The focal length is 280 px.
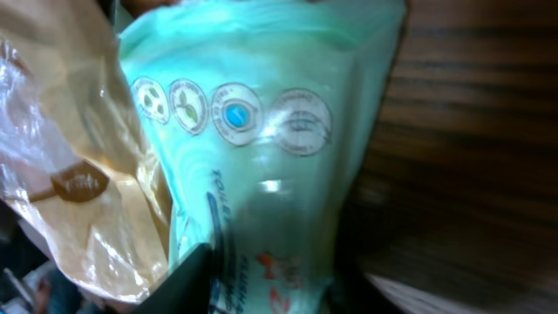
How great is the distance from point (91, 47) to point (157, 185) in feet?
0.209

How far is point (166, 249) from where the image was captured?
131 millimetres

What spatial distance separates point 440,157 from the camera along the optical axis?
6.6 cm

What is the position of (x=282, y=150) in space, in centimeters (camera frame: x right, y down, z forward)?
(0.1, -0.1, 6.3)

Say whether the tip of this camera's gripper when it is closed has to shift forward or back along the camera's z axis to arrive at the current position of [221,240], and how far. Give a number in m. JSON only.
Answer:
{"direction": "back", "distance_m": 0.018}

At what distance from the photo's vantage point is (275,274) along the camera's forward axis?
73 millimetres

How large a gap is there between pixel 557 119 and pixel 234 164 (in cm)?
6.5

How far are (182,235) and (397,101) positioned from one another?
0.243 ft

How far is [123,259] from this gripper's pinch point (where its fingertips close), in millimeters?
76

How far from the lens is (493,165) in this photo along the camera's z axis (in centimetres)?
6.0

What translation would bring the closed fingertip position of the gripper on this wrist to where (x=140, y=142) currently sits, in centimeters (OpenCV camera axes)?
(-5.7, -4.0, 2.5)

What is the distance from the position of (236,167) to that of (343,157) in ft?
0.083

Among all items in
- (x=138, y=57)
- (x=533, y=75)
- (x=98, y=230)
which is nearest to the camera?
(x=533, y=75)

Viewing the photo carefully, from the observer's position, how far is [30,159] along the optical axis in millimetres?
102

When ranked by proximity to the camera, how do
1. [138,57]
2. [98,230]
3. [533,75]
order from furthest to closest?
[98,230]
[138,57]
[533,75]

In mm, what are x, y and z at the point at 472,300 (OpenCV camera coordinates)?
(53, 39, 76)

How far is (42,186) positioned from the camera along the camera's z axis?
0.362 ft

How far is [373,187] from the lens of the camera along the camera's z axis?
7.9cm

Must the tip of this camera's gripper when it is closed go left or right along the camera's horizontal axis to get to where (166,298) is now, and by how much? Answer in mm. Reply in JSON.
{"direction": "left", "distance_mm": 23}

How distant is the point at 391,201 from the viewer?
0.077 metres

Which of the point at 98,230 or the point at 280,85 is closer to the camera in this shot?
the point at 280,85

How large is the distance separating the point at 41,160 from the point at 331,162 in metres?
0.107

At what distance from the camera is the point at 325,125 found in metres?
0.059

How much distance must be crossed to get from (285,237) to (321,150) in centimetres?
2.4

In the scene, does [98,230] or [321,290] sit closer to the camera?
[321,290]

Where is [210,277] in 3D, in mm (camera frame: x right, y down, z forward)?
(-20, 38, 87)
